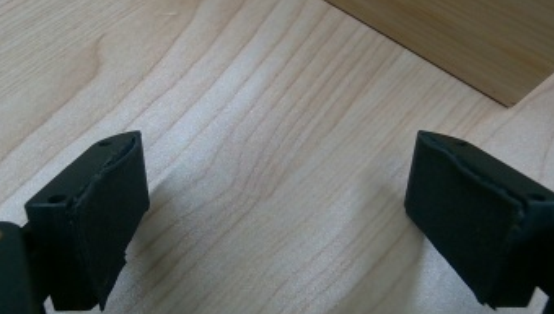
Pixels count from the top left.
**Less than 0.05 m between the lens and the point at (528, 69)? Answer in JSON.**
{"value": false}

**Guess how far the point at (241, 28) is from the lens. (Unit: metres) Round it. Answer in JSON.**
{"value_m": 0.13}

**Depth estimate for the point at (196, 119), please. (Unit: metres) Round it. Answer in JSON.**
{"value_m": 0.11}

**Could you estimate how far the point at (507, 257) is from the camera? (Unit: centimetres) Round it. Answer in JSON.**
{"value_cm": 7}

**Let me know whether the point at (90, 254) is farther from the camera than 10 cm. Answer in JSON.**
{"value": false}

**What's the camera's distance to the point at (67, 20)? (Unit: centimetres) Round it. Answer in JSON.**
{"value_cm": 13}

